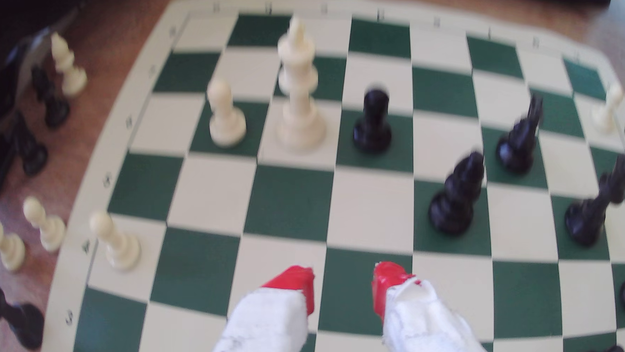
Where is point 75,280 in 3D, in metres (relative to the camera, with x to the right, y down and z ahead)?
(-0.117, 0.049, 0.175)

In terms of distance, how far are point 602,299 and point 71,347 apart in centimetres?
25.8

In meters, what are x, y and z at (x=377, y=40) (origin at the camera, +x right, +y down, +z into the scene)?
(0.040, -0.085, 0.257)

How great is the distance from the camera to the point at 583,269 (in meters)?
0.173

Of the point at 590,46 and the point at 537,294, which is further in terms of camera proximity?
the point at 590,46

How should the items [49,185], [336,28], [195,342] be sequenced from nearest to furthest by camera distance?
1. [195,342]
2. [49,185]
3. [336,28]

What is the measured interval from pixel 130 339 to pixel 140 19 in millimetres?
231

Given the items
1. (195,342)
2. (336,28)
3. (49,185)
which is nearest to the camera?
(195,342)

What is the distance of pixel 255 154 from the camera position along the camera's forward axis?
8.36 inches

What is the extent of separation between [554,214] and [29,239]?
282 millimetres

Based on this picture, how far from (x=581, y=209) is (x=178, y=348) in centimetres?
19.9

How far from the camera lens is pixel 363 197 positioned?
0.198m

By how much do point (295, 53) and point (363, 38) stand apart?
0.101 metres

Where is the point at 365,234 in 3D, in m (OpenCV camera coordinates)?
(0.023, 0.025, 0.189)

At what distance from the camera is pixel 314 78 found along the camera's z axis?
186mm

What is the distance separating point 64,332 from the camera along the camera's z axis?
0.522 ft

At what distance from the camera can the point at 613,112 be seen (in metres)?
0.210

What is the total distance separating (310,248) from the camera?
0.185 m

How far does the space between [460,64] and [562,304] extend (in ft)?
0.510

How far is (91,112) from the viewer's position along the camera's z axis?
23.3 centimetres

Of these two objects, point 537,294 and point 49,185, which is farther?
point 49,185

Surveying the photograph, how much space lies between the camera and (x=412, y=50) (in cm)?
25.2
